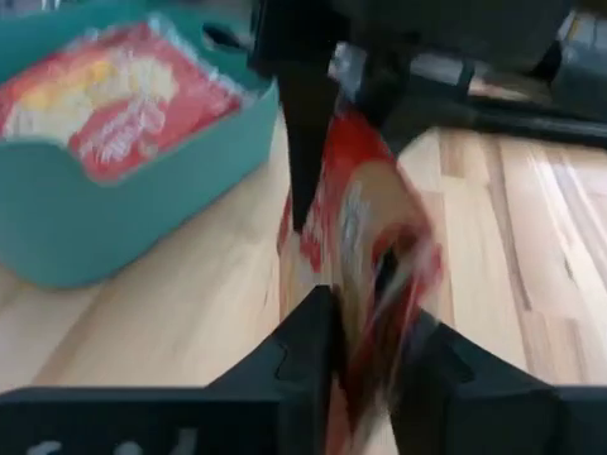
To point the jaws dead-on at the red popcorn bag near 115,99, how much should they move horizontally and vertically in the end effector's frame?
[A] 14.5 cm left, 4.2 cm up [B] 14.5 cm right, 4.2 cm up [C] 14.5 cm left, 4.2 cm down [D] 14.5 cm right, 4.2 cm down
[A]
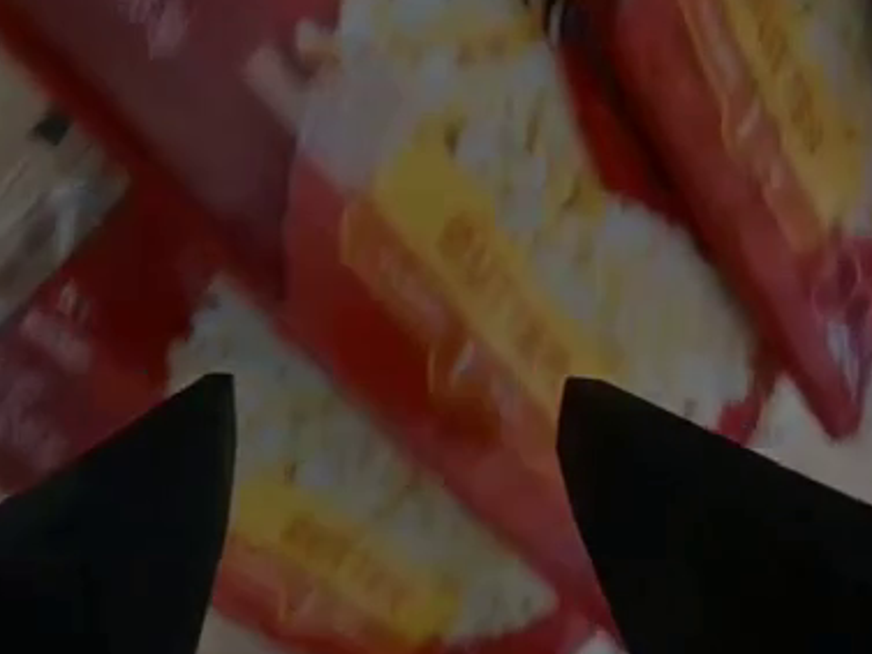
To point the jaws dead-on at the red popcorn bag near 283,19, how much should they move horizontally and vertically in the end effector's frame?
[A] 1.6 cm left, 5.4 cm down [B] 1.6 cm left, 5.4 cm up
[B]
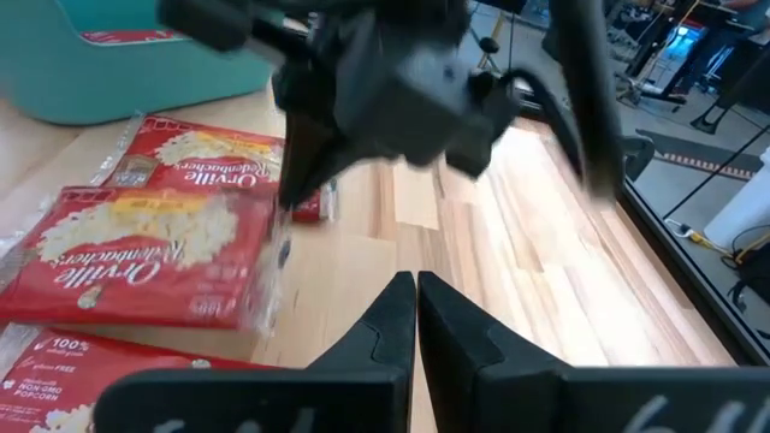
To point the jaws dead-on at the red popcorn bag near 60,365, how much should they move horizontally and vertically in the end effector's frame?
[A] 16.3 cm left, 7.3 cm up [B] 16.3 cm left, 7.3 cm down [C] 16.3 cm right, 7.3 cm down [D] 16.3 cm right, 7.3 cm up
[B]
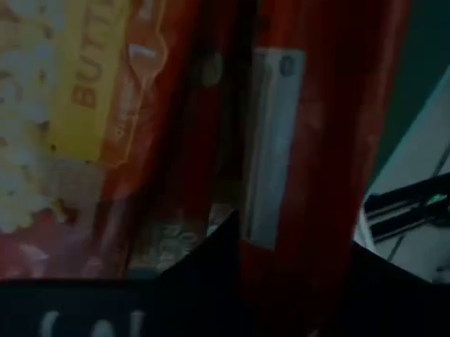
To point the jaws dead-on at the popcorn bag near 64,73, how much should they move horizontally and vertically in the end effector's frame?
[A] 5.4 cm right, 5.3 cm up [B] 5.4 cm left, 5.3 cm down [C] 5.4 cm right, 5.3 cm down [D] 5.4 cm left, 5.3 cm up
[D]
